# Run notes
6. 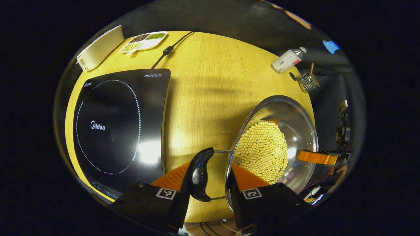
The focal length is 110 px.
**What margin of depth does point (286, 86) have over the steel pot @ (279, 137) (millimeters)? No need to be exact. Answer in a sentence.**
Along the viewing axis, point (286, 86) lies beyond the steel pot @ (279, 137) by 107 millimeters.

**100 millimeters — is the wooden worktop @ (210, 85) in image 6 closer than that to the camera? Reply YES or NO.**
NO

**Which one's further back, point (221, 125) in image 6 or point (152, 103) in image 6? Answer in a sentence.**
Of the two, point (221, 125) in image 6 and point (152, 103) in image 6, the farther is point (221, 125) in image 6.

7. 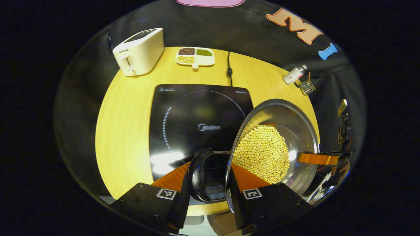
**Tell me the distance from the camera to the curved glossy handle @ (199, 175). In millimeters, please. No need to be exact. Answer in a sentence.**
The camera sees the curved glossy handle @ (199, 175) at a depth of 97 millimeters.

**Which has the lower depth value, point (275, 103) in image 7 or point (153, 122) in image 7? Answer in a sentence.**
Depth-wise, of point (275, 103) in image 7 and point (153, 122) in image 7, the nearer is point (275, 103) in image 7.

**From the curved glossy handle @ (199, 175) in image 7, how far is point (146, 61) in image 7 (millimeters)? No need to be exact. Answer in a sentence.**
The direct distance between the curved glossy handle @ (199, 175) in image 7 and point (146, 61) in image 7 works out to 364 millimeters.

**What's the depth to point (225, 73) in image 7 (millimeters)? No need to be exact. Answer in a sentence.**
The camera sees point (225, 73) in image 7 at a depth of 354 millimeters.

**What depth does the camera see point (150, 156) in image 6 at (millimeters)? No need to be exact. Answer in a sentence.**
Looking through the camera, point (150, 156) in image 6 is about 129 millimeters away.

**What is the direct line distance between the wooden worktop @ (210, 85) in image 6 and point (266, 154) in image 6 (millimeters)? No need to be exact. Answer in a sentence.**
The real-world distance between the wooden worktop @ (210, 85) in image 6 and point (266, 154) in image 6 is approximately 210 millimeters.

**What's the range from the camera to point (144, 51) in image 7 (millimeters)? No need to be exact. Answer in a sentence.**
Point (144, 51) in image 7 has a depth from the camera of 195 millimeters.

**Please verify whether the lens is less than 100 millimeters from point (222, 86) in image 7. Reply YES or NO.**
NO

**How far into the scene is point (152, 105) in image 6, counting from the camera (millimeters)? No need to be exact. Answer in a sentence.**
Point (152, 105) in image 6 appears at a camera distance of 144 millimeters.

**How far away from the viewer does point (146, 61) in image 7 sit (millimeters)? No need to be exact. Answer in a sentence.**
From the lens, point (146, 61) in image 7 is about 238 millimeters away.

